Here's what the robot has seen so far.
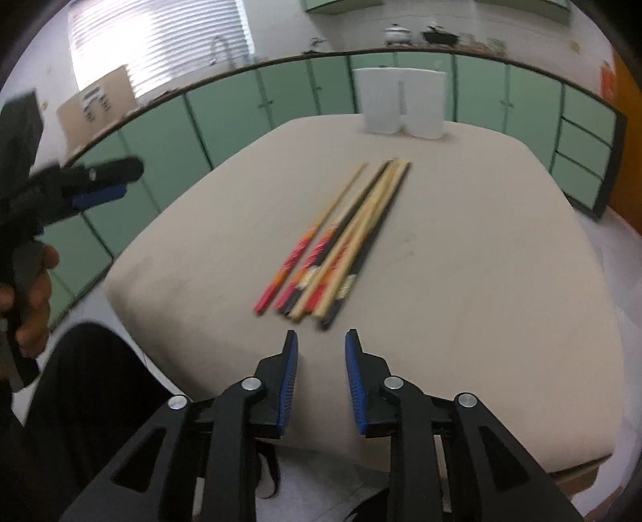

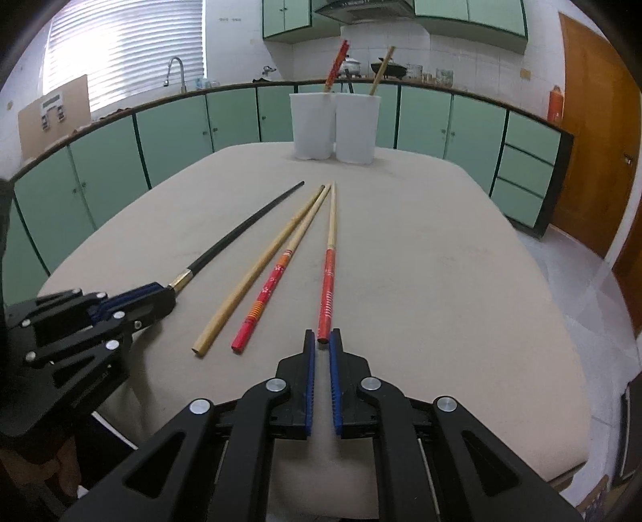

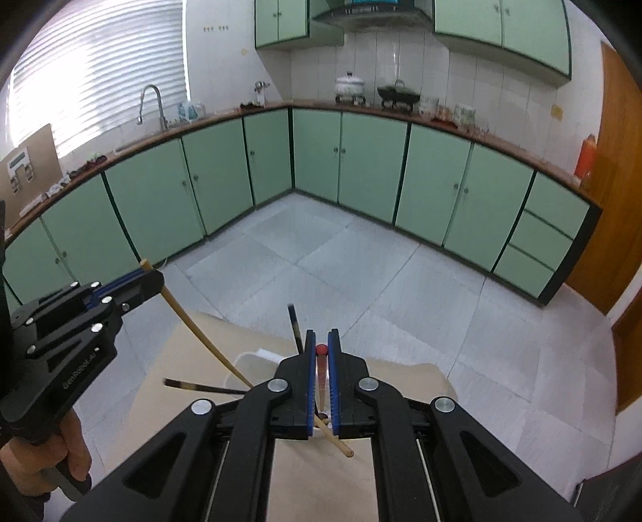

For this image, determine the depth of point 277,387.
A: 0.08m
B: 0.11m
A: 0.08m
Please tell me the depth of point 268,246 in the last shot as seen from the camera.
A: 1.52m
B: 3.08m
A: 1.52m
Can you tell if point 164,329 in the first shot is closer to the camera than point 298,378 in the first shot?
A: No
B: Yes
A: No
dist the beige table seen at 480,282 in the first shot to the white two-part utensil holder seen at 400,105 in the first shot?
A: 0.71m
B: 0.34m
B: 0.34m
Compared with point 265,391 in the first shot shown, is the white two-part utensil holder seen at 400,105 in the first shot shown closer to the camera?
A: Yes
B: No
B: No
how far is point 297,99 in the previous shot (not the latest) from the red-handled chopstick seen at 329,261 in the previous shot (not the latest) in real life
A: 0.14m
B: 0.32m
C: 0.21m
B: 0.32m
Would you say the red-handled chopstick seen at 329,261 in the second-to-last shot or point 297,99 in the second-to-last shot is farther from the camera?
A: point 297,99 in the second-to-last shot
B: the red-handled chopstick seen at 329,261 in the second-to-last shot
A: point 297,99 in the second-to-last shot
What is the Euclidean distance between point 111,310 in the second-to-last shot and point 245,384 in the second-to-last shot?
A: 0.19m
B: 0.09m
B: 0.09m
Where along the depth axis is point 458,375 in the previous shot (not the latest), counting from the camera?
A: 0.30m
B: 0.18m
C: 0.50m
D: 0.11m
D: 0.11m
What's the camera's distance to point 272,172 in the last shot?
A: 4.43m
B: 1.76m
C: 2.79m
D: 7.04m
B: 1.76m
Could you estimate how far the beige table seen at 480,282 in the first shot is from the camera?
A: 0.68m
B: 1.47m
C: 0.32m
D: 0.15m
D: 0.15m
